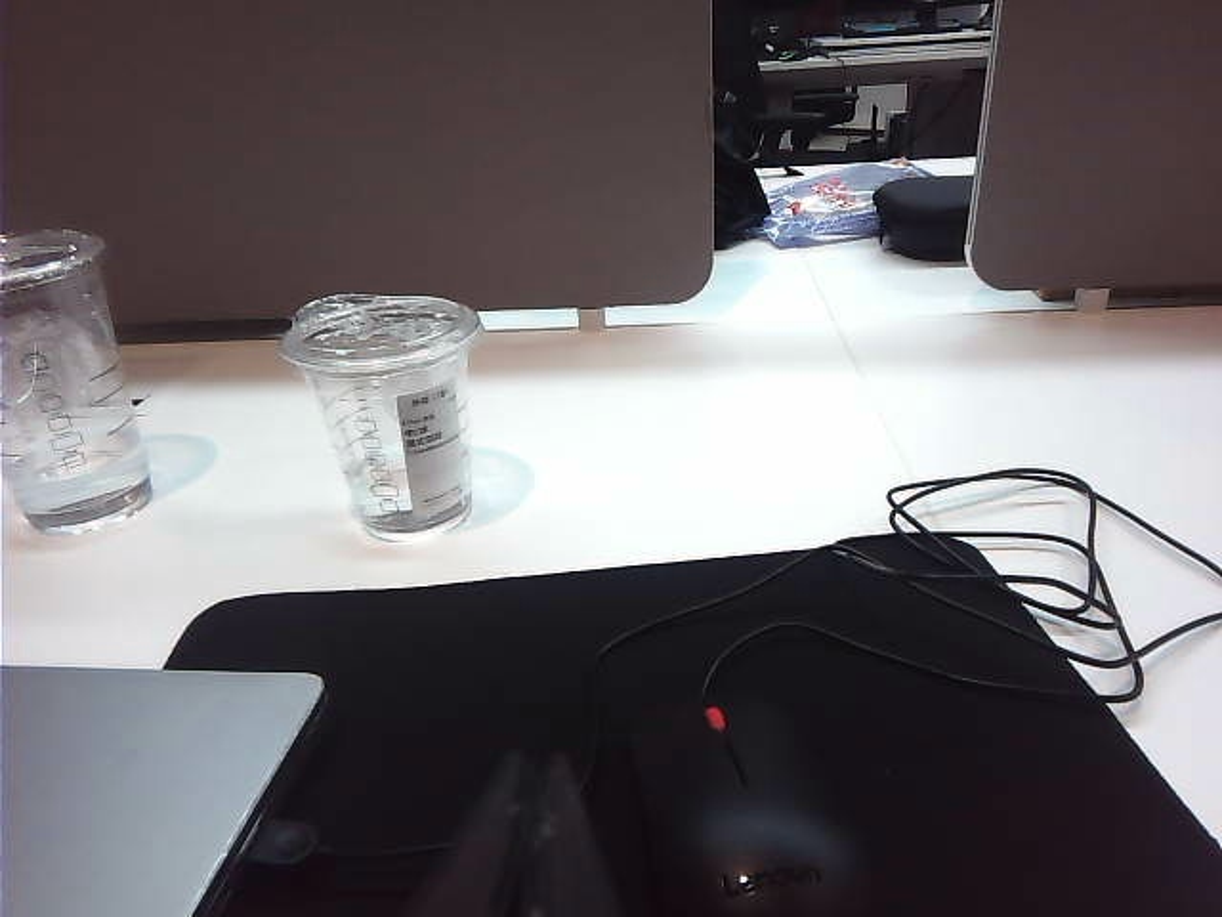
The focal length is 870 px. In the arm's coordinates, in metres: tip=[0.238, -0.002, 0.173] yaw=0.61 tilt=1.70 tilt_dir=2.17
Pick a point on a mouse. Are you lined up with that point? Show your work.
Mouse: pixel (745, 824)
Going straight down, the gripper lands: below the image
Offset right in the image ≈ 0.036 m
Offset up in the image ≈ 0.110 m
Image right, in the arm's axes = (cos(yaw), sin(yaw)) = (cos(0.61), sin(0.61)) = (0.820, 0.573)
Image up, in the arm's axes = (-sin(yaw), cos(yaw)) = (-0.573, 0.820)
Move = offset right * image right + offset up * image up = 0.036 * (0.820, 0.573) + 0.110 * (-0.573, 0.820) = (-0.034, 0.111) m
Goal = tip + move = (0.238, -0.002) + (-0.034, 0.111) = (0.204, 0.109) m
Distance to move = sqrt((-0.034)^2 + 0.111^2) = 0.116 m
Lined up (within 0.02 m)? 0.116 >= 0.02, so no
